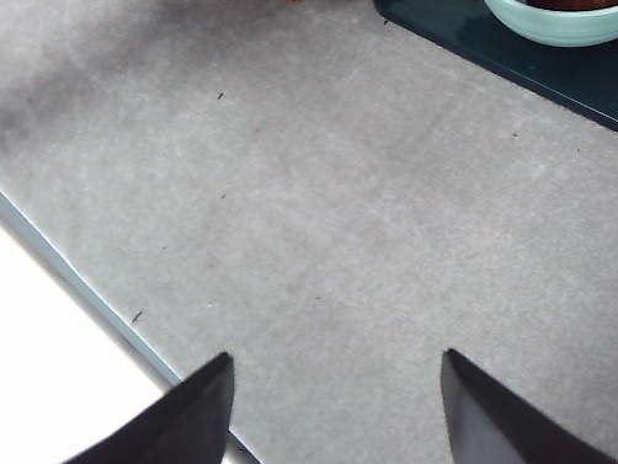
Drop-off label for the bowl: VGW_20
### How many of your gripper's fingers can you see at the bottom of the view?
Two gripper fingers are visible.

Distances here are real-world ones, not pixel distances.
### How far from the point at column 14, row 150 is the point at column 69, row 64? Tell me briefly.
79 mm or so.

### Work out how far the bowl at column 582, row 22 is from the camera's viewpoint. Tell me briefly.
261 mm or so.

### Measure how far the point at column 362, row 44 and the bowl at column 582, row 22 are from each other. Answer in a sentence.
That's roughly 142 mm.

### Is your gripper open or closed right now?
Open

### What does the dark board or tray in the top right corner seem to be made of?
Possibly plastic or painted wood

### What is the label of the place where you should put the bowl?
VGW_20

